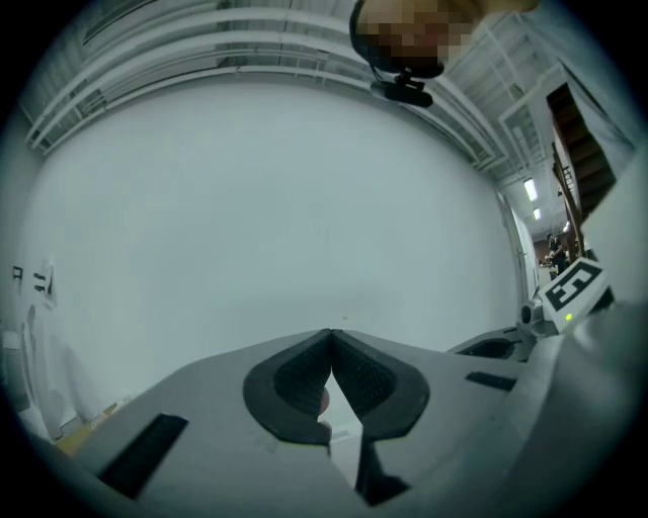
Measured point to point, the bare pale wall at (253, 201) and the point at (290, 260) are 24 cm apart.
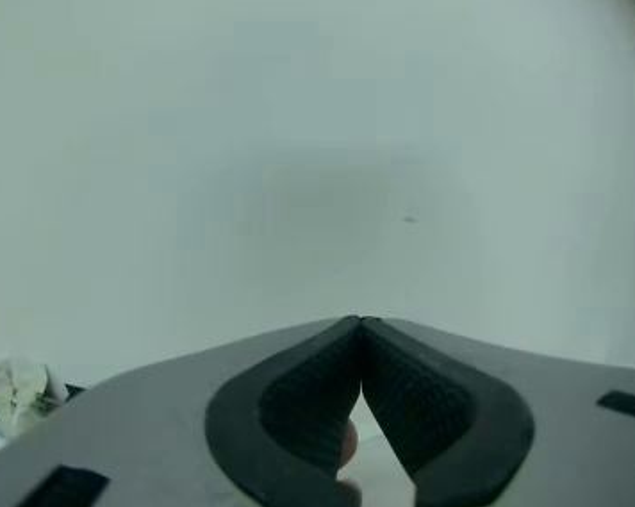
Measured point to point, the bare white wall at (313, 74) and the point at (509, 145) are 44 cm apart.
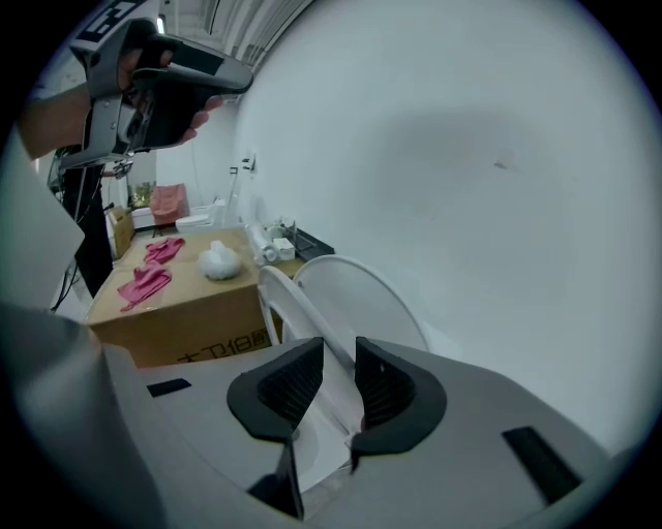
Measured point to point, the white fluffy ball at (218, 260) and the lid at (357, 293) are 43 cm apart.
